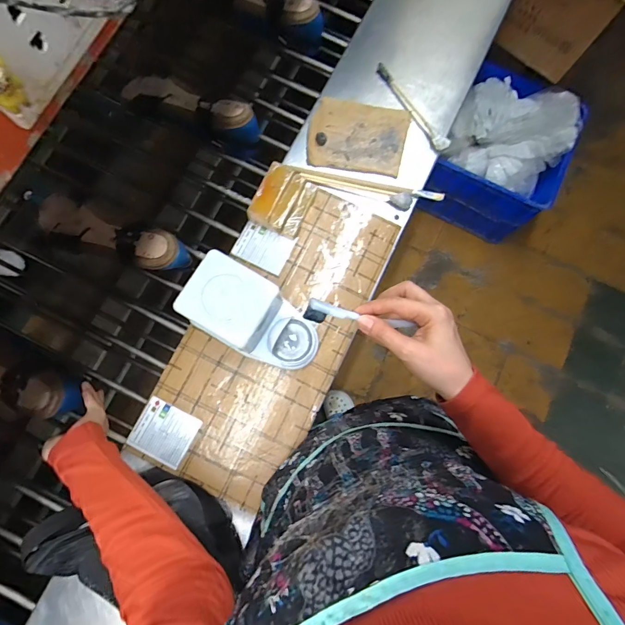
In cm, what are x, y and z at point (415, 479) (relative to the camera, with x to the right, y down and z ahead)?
(7.2, 11.7, 26.0)

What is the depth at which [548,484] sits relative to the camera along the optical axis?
0.323 m

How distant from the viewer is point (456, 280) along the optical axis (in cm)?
150.3

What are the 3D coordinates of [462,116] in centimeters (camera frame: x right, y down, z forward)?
(48.8, -63.9, 120.8)

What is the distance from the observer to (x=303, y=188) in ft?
1.980

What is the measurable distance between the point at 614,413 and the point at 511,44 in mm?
1389

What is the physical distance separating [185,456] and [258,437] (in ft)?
0.358

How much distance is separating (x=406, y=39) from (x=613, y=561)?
818 mm

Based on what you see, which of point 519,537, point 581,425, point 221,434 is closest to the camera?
point 519,537

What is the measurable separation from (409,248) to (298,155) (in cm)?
98.1

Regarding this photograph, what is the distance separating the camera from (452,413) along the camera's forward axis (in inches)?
13.68

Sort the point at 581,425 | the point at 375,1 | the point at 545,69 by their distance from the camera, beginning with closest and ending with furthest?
the point at 375,1, the point at 545,69, the point at 581,425

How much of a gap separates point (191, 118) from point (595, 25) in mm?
1115

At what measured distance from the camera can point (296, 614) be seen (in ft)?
0.631

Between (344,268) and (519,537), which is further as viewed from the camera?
(344,268)

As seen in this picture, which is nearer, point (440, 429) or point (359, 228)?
point (440, 429)

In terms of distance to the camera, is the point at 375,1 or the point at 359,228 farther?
the point at 375,1

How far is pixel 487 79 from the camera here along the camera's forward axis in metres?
1.274

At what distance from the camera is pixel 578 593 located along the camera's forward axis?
0.168 meters

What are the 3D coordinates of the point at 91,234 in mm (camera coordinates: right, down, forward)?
(-350, -123, 586)

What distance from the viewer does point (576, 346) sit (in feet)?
4.753

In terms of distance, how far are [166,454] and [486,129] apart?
128.8 cm

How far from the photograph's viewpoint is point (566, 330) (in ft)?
4.548
